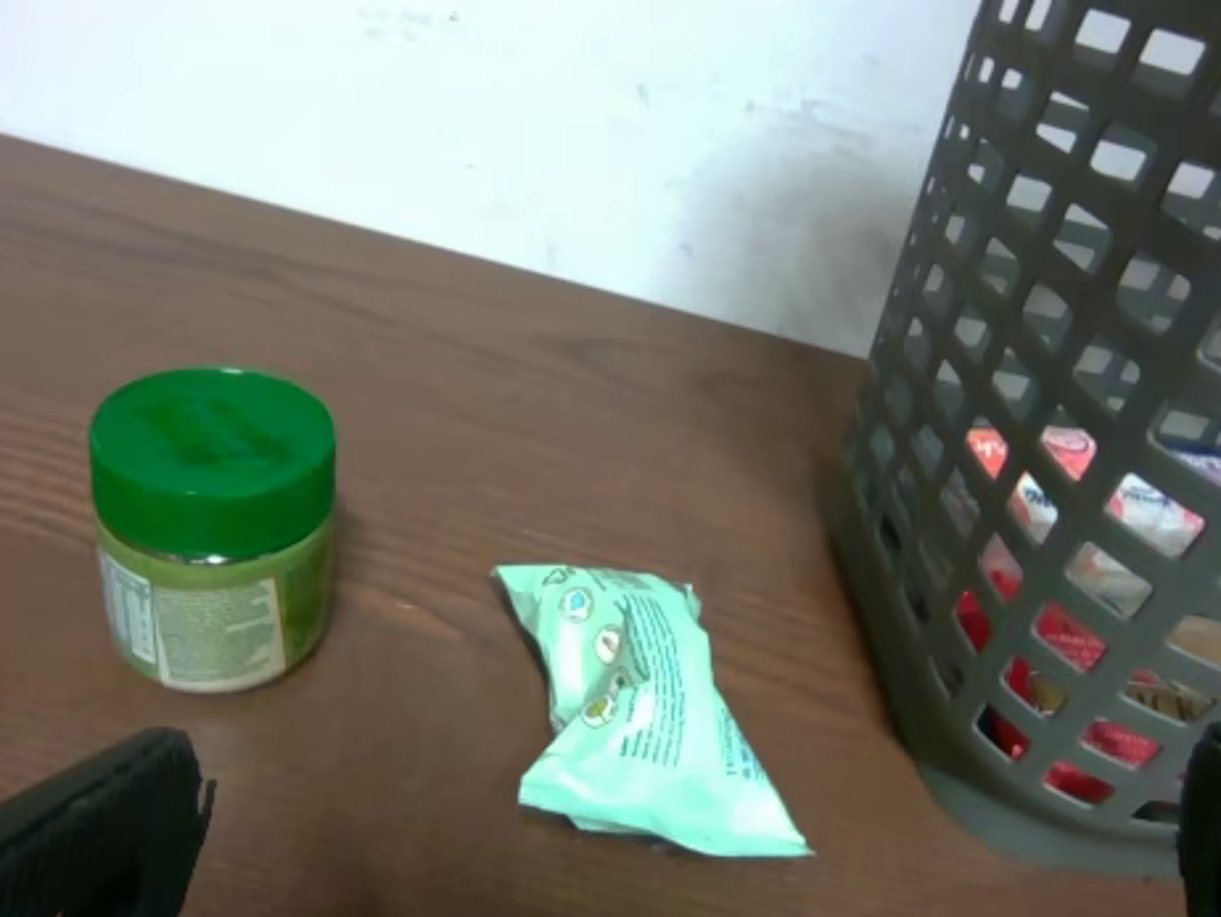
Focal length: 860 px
Query: Taking error as where the robot ended minus where it should be, in image x increasing rightward: if it should be at the mint-green packet seen at x=646, y=767 but ended at the green-lidded jar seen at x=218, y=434, is the error positive or negative?
Result: negative
Query: In the camera's view, should the gripper head left or right to get from the mint-green packet seen at x=646, y=767 to the green-lidded jar?
Result: left
Query: Using top-left origin pixel coordinates, which of the mint-green packet seen at x=646, y=767 or the green-lidded jar has the minimum vertical coordinate?
Result: the green-lidded jar
